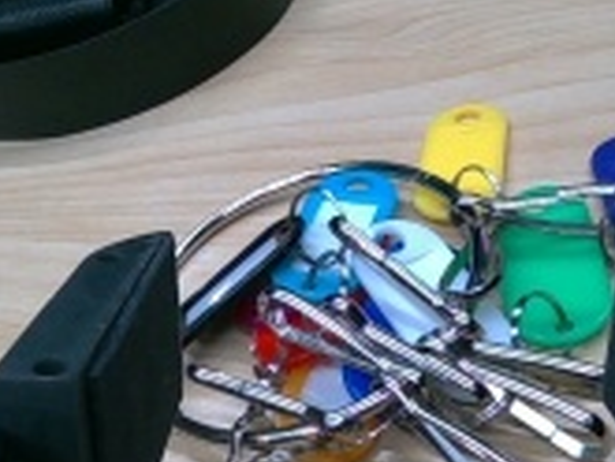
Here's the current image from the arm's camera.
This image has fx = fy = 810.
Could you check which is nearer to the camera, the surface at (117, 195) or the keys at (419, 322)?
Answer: keys at (419, 322)
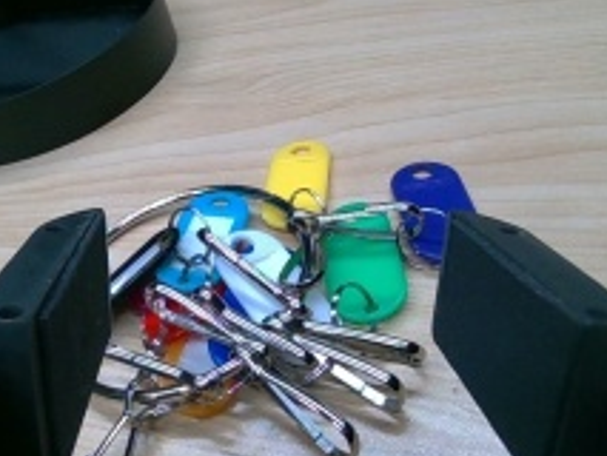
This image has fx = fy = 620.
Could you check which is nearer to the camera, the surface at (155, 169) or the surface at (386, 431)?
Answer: surface at (386, 431)
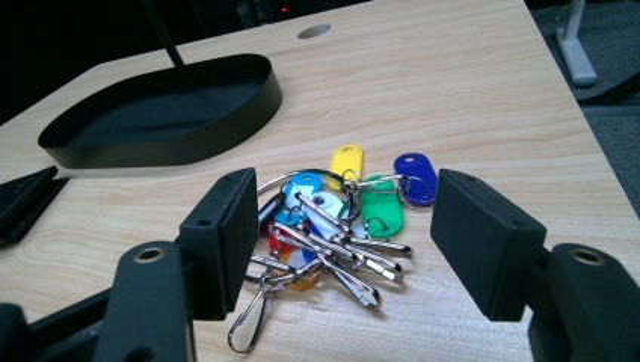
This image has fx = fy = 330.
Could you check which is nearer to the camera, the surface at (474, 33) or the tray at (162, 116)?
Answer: surface at (474, 33)
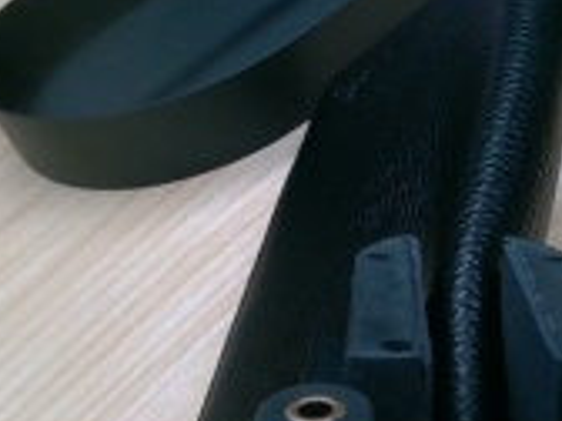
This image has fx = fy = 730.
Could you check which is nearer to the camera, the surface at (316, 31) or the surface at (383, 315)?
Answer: surface at (383, 315)
